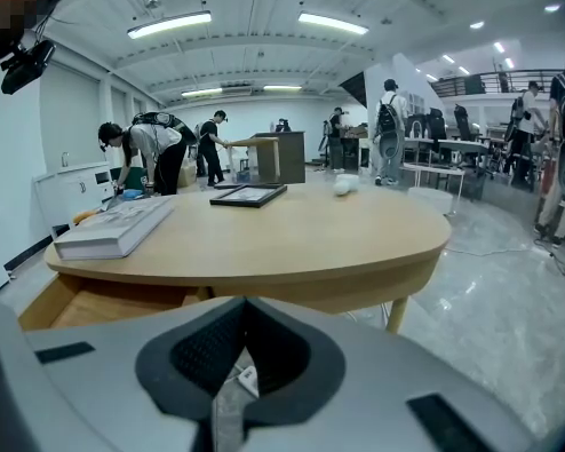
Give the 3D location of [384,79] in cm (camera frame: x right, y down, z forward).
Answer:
(238.7, -306.4, 284.4)

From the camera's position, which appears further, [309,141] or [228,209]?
[309,141]

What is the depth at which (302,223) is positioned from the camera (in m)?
0.32

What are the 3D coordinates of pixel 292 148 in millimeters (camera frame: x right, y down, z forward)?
(106, -714, 1516)

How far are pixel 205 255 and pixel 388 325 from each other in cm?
47.6

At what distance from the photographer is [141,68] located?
1.99 m

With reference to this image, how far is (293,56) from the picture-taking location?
302.3 centimetres

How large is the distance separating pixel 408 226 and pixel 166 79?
550.1 centimetres

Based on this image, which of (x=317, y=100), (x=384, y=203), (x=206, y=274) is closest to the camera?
(x=206, y=274)

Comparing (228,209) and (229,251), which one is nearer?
(229,251)

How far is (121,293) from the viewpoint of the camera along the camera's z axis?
0.800ft

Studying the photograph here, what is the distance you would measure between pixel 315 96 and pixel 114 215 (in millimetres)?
6228

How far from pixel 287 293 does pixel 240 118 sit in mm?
5391

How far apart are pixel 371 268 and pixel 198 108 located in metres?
5.73

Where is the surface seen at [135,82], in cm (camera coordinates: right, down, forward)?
(-326.5, -334.1, 229.5)

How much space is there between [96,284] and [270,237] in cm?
40.6

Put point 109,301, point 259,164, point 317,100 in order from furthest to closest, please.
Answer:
point 317,100
point 259,164
point 109,301

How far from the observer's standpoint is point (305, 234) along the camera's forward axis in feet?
0.91

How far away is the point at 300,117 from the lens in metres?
4.84

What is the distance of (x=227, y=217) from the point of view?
34.8cm

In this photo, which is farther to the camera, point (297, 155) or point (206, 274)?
point (297, 155)

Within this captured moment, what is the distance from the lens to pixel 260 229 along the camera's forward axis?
0.970 ft

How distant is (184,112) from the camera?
12.889 ft
